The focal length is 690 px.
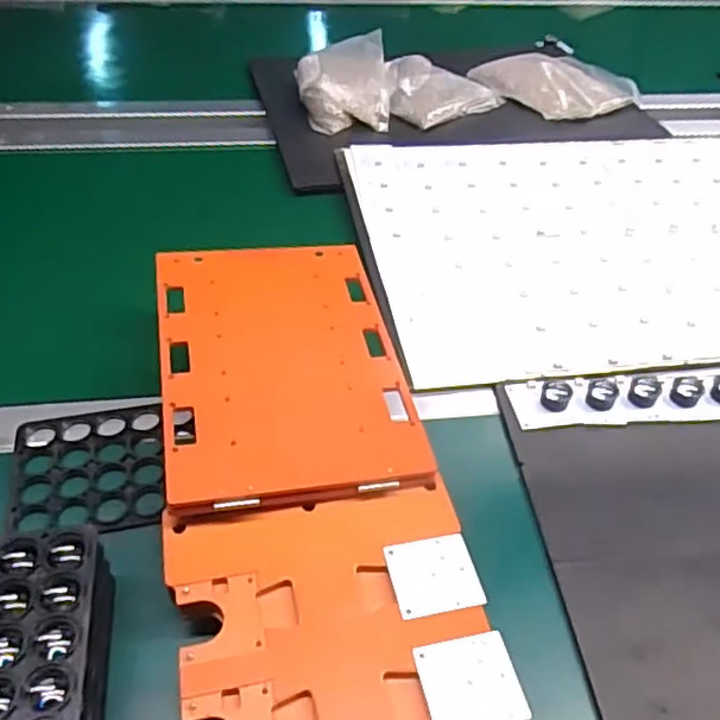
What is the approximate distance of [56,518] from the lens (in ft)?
1.414

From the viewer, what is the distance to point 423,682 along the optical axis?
34.4 cm

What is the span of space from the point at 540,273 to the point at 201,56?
7.033 ft

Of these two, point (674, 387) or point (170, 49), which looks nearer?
point (674, 387)

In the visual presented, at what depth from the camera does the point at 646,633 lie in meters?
0.401

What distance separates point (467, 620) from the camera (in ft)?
1.209

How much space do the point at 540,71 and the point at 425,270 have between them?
0.430m

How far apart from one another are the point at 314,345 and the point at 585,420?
207 mm

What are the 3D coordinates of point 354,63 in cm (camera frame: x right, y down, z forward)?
(-0.7, -36.7, 85.7)

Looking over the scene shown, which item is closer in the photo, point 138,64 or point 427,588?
point 427,588

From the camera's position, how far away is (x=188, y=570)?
0.381 metres

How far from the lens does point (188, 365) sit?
0.461 meters

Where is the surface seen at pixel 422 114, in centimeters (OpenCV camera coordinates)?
(7.5, -29.7, 83.7)

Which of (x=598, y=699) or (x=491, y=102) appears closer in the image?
(x=598, y=699)

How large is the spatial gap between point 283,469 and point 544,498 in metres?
0.179

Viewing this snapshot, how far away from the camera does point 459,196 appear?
28.49 inches

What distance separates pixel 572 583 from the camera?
42.3 centimetres

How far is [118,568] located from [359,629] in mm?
157

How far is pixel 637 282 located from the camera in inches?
25.27

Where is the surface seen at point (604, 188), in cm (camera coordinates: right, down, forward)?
(26.7, -18.8, 75.7)

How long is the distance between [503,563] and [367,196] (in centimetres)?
41.4

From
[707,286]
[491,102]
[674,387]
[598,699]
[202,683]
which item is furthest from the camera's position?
[491,102]

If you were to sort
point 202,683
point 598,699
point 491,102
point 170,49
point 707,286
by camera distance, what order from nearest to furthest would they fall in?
1. point 202,683
2. point 598,699
3. point 707,286
4. point 491,102
5. point 170,49
